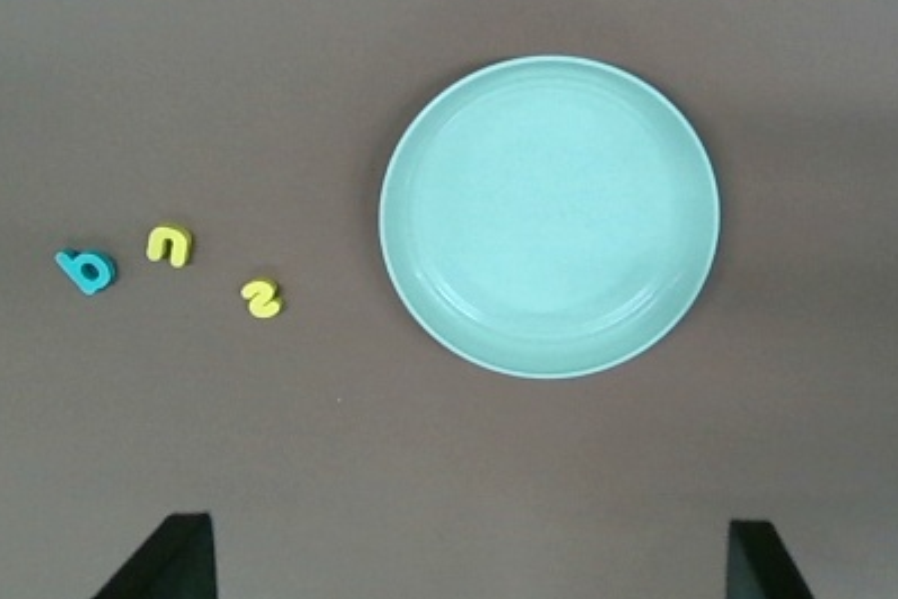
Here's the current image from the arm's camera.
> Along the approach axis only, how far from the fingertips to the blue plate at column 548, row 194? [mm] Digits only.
367
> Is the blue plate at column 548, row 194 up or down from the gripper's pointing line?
up
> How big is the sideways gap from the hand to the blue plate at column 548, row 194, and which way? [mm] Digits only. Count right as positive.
21
